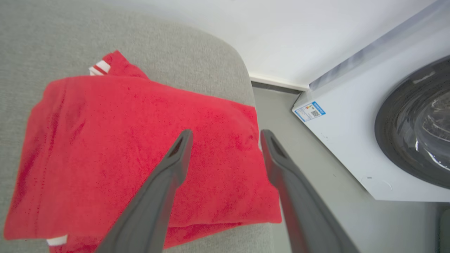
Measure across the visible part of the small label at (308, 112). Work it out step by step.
Real size ≈ 11.0 cm
Edges: (299, 117), (320, 107)
Size in pixels = √((320 − 299)² + (117 − 107)²) = 23 px
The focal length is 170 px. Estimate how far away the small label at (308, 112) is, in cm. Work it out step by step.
Depth = focal length × real size / size in pixels = 170 × 11.0 / 23 = 81.3 cm
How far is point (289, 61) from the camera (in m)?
0.62
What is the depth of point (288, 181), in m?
0.07
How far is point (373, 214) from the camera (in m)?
0.82
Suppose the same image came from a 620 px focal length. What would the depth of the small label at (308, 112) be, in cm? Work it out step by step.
Depth = focal length × real size / size in pixels = 620 × 11.0 / 23 = 296.5 cm
